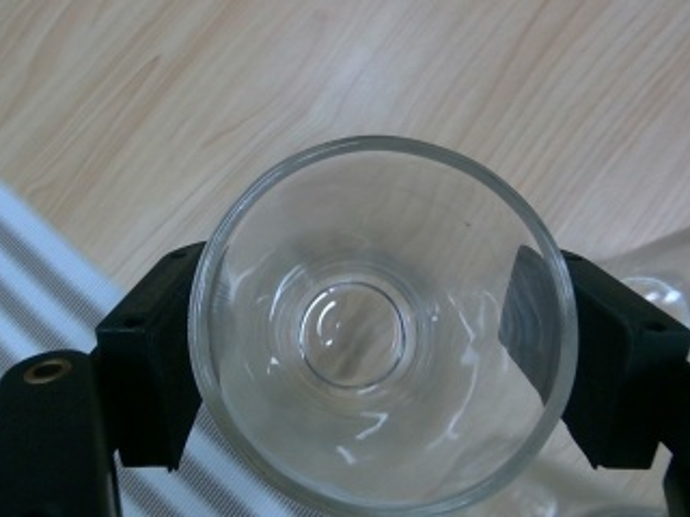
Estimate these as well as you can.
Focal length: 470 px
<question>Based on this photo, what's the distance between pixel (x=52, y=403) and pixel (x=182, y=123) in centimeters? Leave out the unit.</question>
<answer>21.8</answer>
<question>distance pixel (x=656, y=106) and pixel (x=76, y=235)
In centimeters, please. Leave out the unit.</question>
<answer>30.7</answer>
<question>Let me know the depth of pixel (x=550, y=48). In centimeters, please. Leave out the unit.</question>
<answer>24.9</answer>
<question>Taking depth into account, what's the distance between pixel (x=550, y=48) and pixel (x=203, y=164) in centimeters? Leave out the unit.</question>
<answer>19.3</answer>
